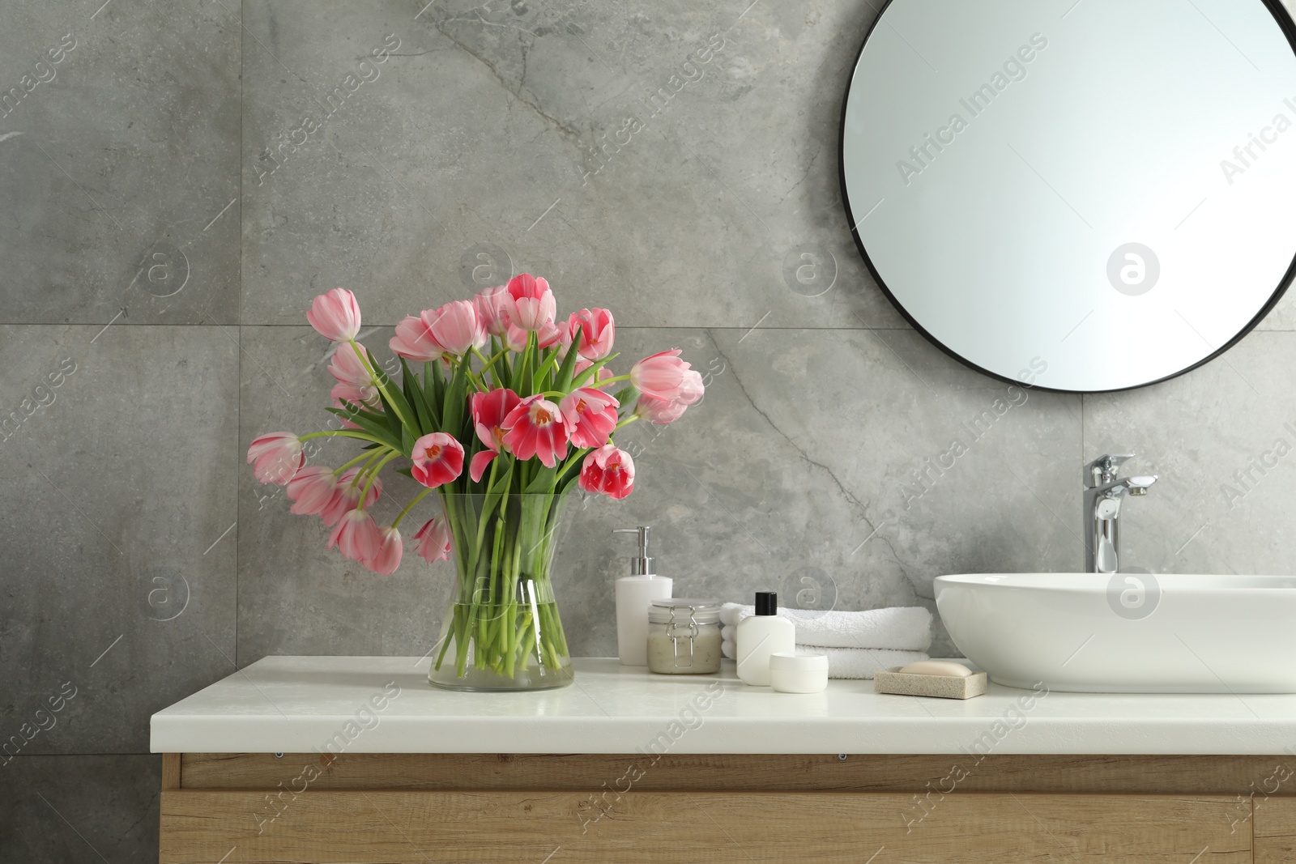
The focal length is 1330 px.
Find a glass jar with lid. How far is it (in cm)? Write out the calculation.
Pixel: (684, 636)
Edge pixels: (684, 600), (684, 674)
Apparent size = 674 - 600 = 74 px
Real size ~ 8.7 cm
Distance = focal length * real size / apparent size = 1330 * 8.7 / 74 = 156.4 cm
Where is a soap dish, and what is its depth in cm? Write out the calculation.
Pixel: (930, 684)
Edge pixels: (874, 682), (984, 687)
Apparent size = sqrt((984 - 874)**2 + (687 - 682)**2) = 110 px
Real size ~ 11.8 cm
Distance = focal length * real size / apparent size = 1330 * 11.8 / 110 = 142.7 cm
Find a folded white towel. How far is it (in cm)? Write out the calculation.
Pixel: (850, 627)
Edge pixels: (721, 617), (931, 632)
Apparent size = sqrt((931 - 721)**2 + (632 - 617)**2) = 211 px
Real size ~ 24.8 cm
Distance = focal length * real size / apparent size = 1330 * 24.8 / 211 = 156.3 cm
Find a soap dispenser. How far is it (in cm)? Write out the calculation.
Pixel: (638, 602)
Edge pixels: (630, 665), (645, 525)
Apparent size = sqrt((645 - 630)**2 + (665 - 525)**2) = 141 px
Real size ~ 17.3 cm
Distance = focal length * real size / apparent size = 1330 * 17.3 / 141 = 163.2 cm
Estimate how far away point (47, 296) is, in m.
1.705
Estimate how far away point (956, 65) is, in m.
1.758
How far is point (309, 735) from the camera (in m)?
1.294
